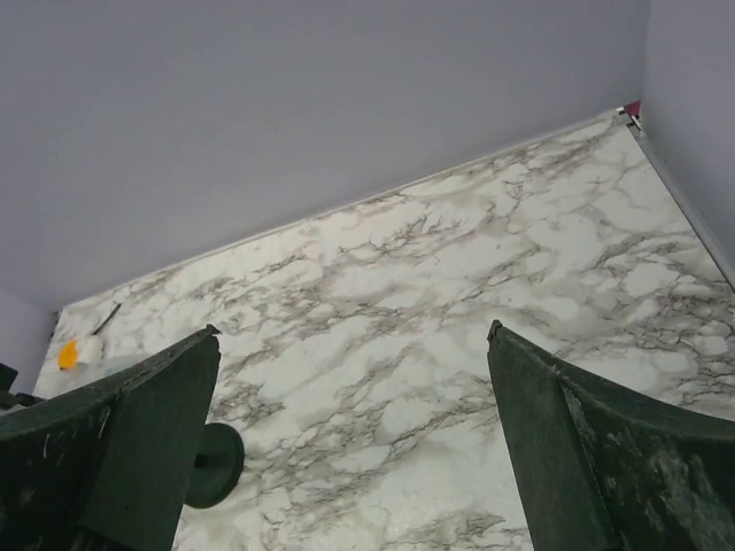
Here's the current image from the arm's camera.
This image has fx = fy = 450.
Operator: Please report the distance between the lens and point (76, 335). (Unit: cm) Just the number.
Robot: 88.3
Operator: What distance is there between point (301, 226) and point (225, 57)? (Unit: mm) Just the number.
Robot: 306
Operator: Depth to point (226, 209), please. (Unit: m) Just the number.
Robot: 0.782
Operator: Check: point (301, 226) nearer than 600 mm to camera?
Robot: No.
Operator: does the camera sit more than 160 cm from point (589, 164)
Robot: No.
